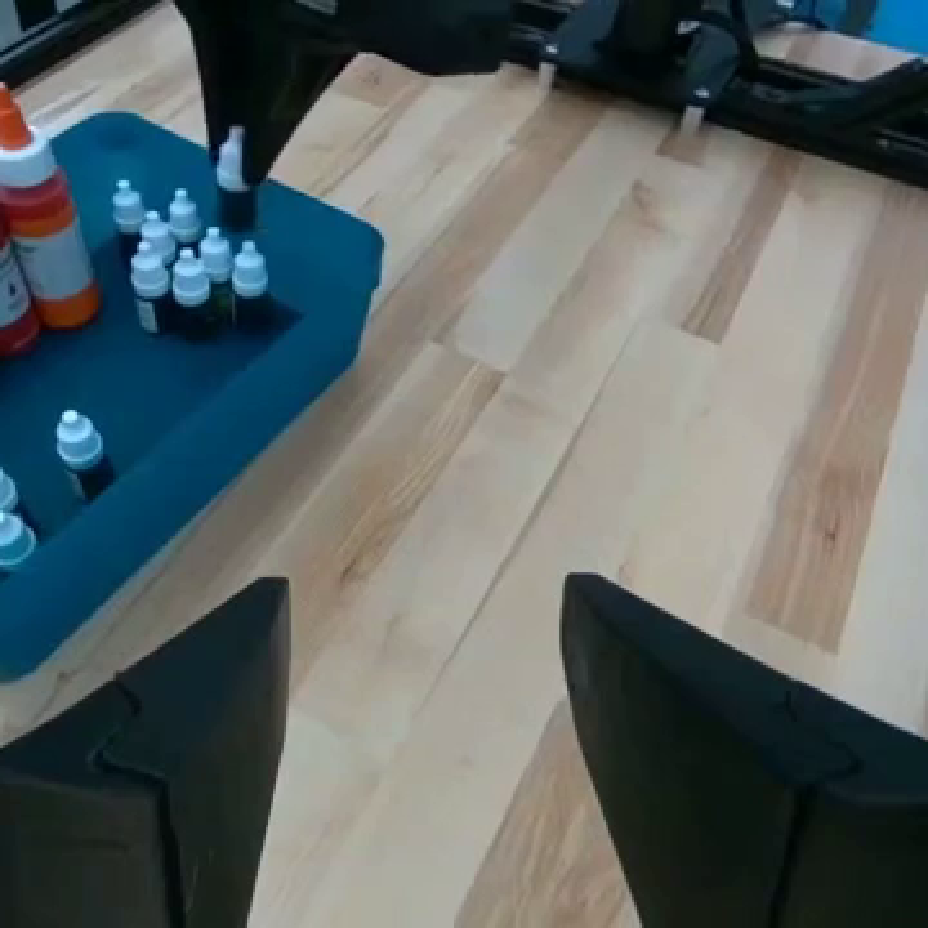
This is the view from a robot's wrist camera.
1. If the image were mistakenly rotated 180 degrees, which side of centre would the tray at 158,403 land on, right or left?
Right.
2. Would a gripper nudging the orange bottle at 32,189 straight to the image's closest side edge push it left or right?
Left.
3. Compared with the spot now at the image centre, does the orange bottle at 32,189 slip out of the picture later or earlier when the camera turns right?
Earlier.
